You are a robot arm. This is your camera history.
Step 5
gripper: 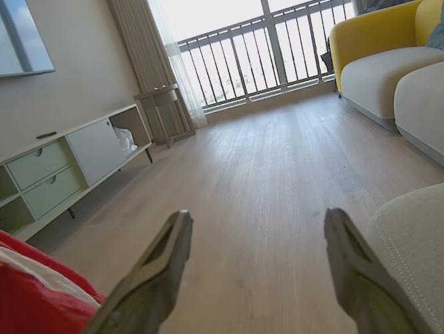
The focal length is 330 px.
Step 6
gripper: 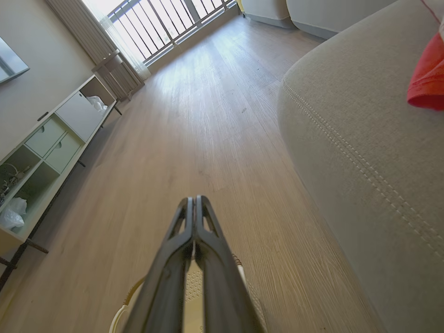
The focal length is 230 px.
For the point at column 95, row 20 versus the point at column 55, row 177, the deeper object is the point at column 95, row 20.
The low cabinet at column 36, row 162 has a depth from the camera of 1.28 m.
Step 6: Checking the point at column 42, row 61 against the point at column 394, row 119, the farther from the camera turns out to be the point at column 42, row 61.
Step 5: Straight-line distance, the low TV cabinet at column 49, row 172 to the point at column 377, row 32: 2.28 m.
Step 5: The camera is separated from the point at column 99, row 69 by 2.85 m.
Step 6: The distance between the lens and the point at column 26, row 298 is 0.94 m.
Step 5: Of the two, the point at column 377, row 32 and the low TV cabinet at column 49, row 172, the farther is the point at column 377, row 32.
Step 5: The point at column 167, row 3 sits 3.36 m from the camera.
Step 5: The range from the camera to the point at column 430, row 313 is 0.29 m.
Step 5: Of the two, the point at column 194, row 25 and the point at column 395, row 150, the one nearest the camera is the point at column 395, row 150.
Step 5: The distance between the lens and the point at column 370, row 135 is 1.72 m.
